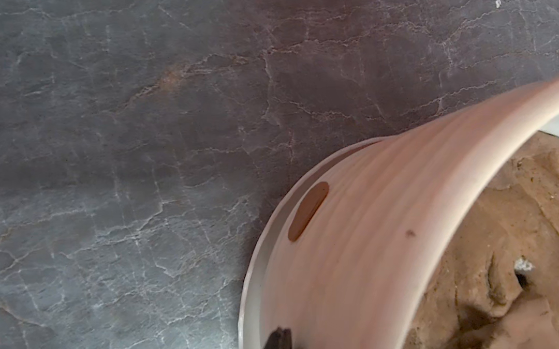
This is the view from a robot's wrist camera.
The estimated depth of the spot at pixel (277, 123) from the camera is 238 mm.
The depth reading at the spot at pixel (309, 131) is 241 mm.
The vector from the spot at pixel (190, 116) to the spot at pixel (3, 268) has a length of 123 mm.
